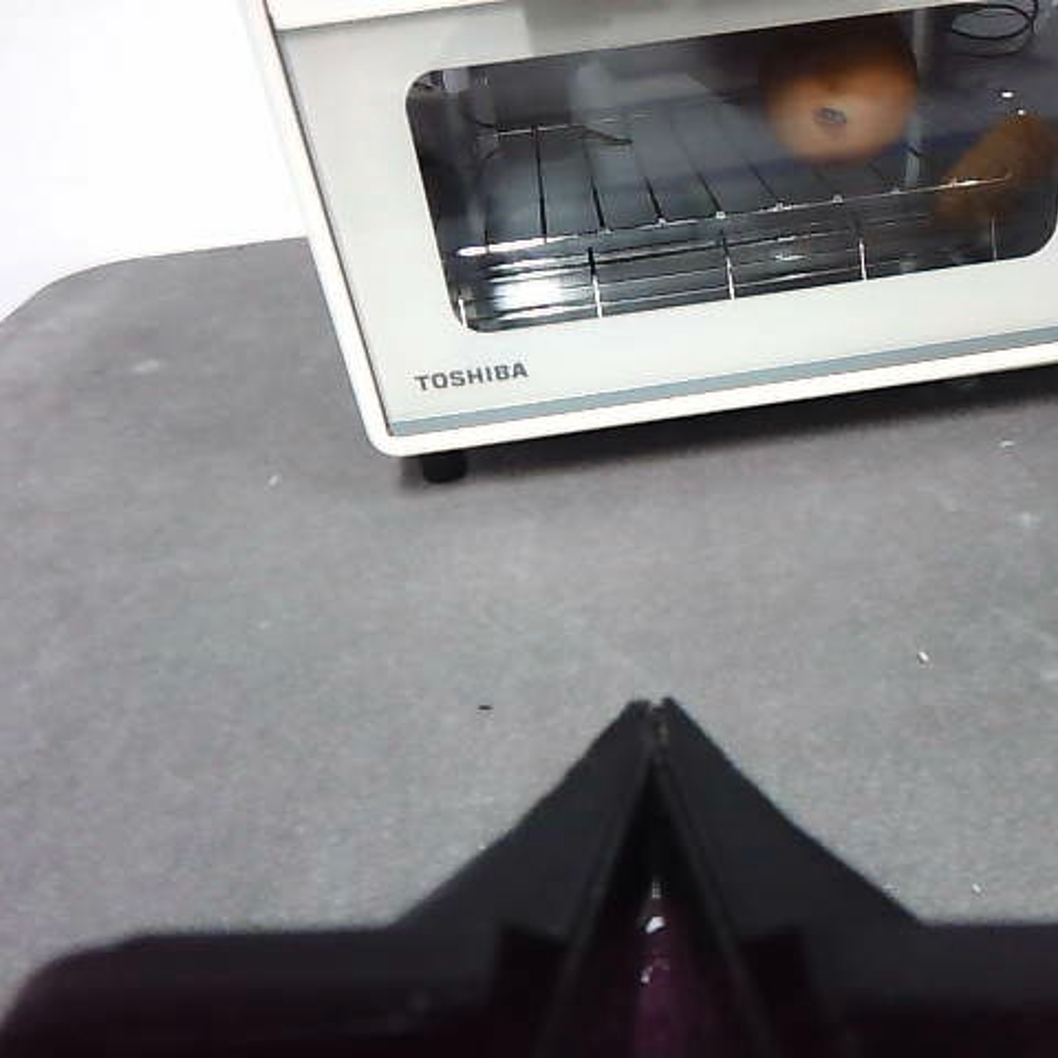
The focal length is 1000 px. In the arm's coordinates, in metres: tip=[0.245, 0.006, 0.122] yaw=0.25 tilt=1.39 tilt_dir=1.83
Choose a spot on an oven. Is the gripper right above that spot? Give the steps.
Oven: at (768, 364)
Where the gripper would land: below the image
Error right in the image ≈ 0.041 m
Error up in the image ≈ 0.277 m
Image right, in the arm's axes = (cos(yaw), sin(yaw)) = (cos(0.25), sin(0.25)) = (0.969, 0.247)
Image up, in the arm's axes = (-sin(yaw), cos(yaw)) = (-0.247, 0.969)
Move = error right × image right + error up × image up = 0.041 × (0.969, 0.247) + 0.277 × (-0.247, 0.969) = (-0.029, 0.279) m
New position = tip + move = (0.245, 0.006) + (-0.029, 0.279) = (0.216, 0.285) m
Length of the move = √((-0.029)² + 0.279²) = 0.281 m
Lined up (within 0.02 m)? 0.281 ≥ 0.02, so no
